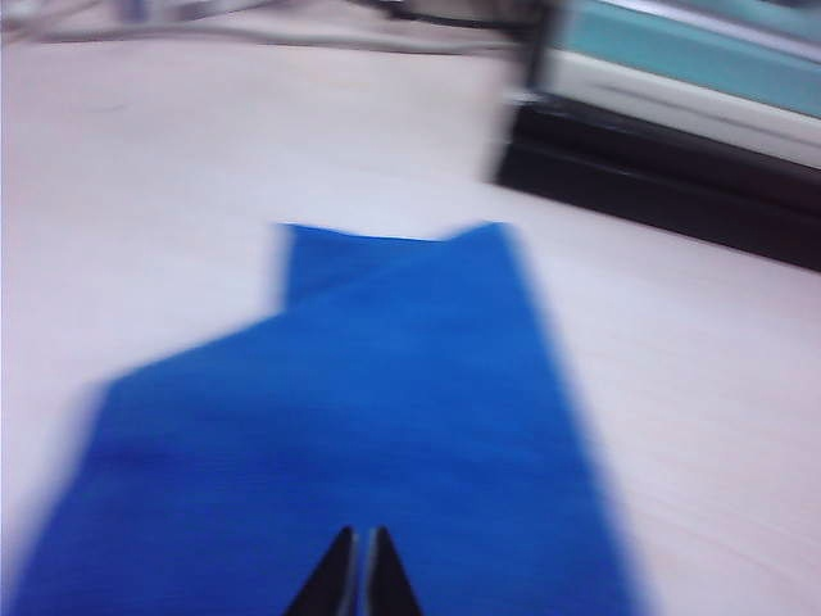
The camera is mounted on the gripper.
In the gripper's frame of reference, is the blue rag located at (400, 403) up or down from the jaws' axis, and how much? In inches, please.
2.3 in down
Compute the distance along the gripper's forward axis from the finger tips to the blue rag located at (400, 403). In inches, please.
3.9 in
